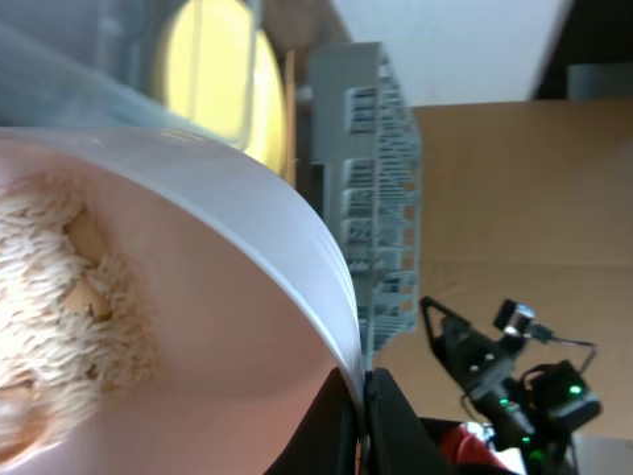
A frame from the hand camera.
(1) Give me the range from the camera to the point at (487, 219). Answer in cm. Roughly is fine.
Solution: 105 cm
(2) Give me the range from the camera to the point at (559, 327). Answer in cm. Roughly is fine.
Solution: 99 cm
(3) Give me the range from the camera to the point at (282, 29). Answer in cm. Roughly is fine.
Solution: 52 cm
(4) Give me the range from the camera to the point at (412, 321). Answer in cm. Roughly is fine.
Solution: 94 cm
(5) Give me the range from the camera to the point at (629, 140). Answer in cm. Roughly is fine.
Solution: 96 cm
(6) Give me the range from the camera to the point at (224, 74). Answer in cm. Roughly is fine.
Solution: 39 cm
(7) Please verify whether the lens is less than 200 cm from the point at (479, 215).
Solution: Yep
(8) Distance, the point at (224, 74) to the point at (629, 140)? Answer in cm. Roughly is fine.
Solution: 101 cm
